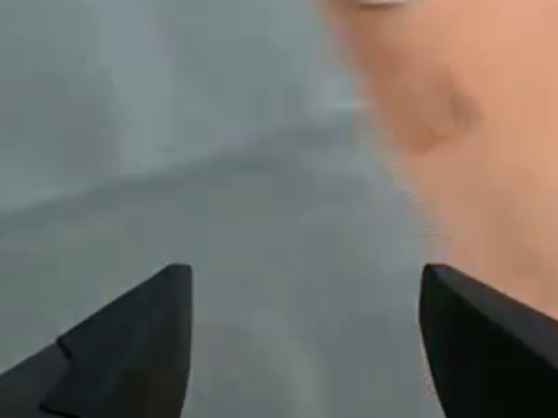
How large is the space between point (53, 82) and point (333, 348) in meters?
0.100

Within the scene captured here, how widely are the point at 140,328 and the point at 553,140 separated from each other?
0.136m

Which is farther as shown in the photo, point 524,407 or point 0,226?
point 0,226

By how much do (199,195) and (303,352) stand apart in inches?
1.83

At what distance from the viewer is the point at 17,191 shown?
0.495 ft

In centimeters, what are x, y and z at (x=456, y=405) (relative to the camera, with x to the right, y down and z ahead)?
(2.7, 2.9, 9.3)

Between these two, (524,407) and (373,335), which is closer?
(524,407)

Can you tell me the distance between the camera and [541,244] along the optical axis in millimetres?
161

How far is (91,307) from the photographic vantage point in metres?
0.144

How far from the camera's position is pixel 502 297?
9.0cm

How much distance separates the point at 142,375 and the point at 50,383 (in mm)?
14

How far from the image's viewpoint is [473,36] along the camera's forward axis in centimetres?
17.9

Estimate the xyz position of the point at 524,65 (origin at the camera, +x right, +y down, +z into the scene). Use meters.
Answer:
(0.071, -0.042, 0.178)

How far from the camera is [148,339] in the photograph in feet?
0.254

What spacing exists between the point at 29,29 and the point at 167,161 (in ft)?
0.180

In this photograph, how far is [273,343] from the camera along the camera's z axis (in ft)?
0.478

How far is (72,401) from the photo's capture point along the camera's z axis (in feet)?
0.200

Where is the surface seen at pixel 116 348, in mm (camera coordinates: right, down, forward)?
(-19, 17, 72)

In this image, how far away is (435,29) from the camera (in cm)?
17.9

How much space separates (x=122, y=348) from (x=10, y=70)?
0.116m
